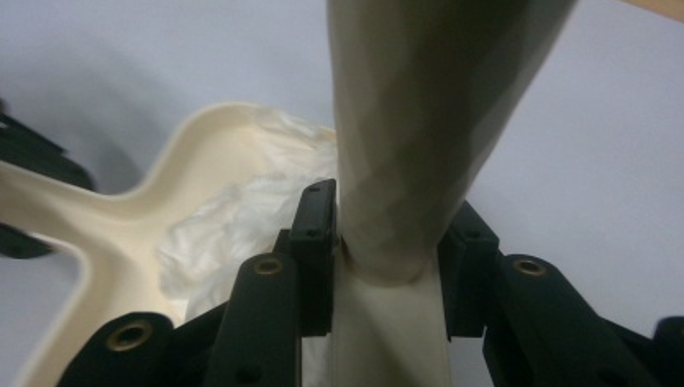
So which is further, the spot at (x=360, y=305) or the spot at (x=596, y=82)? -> the spot at (x=596, y=82)
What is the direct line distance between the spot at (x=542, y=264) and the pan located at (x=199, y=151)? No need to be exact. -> approx. 172 mm
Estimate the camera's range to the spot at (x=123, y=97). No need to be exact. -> approx. 237 mm
